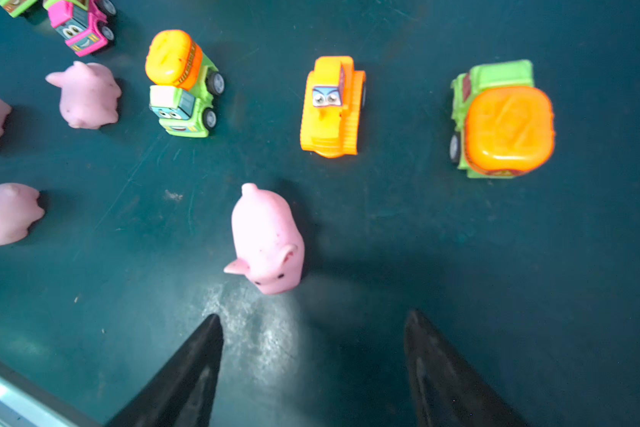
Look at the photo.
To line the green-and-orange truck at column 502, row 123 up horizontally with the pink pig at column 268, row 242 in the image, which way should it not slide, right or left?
Right.
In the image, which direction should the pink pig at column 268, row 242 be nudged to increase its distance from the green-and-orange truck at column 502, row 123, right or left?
Left.
